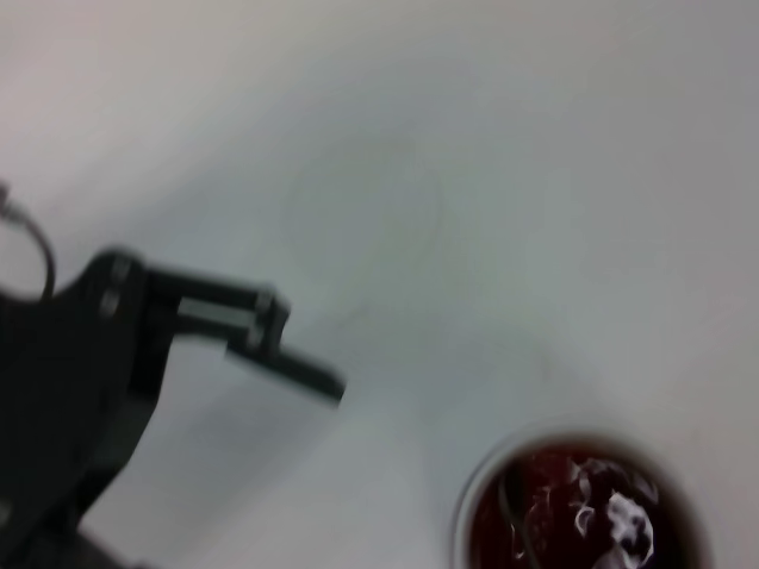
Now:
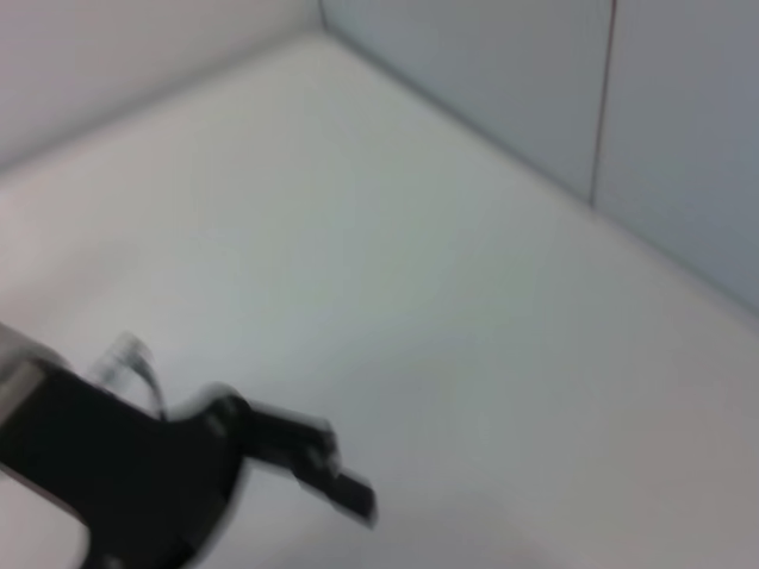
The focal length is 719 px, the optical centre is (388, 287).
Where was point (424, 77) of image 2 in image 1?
out of view
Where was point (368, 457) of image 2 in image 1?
[346, 258]
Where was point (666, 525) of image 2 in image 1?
[706, 308]
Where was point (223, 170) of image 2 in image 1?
out of view
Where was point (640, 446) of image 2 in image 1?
[676, 213]
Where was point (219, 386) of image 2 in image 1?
[156, 184]
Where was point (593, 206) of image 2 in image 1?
out of view
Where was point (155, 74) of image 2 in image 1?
out of view
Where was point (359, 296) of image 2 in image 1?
[312, 46]
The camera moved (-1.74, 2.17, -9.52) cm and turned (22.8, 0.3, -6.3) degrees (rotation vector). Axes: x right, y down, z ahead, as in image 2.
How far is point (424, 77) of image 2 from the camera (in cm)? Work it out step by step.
Same point in image 1: out of view, so can't triangulate
Depth ~ 66.6 cm
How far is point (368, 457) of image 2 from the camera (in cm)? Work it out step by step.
Same point in image 1: (346, 258)
Lens distortion: small
Corrected for the turn = (346, 258) rotated by (-22.8, -0.3, 6.3) degrees = (326, 550)
Parallax in y = 550 - 457 = 93 px
Pixels from centre = 550 - 287 = 263 px
Depth = (focal length * move down - pixels from centre * move ahead) / parallax = (719 * 2.17 - 263 * (-9.52)) / 93 = (1560.23 - (-2503.76)) / 93 = 4063.99 / 93 = 43.7 cm
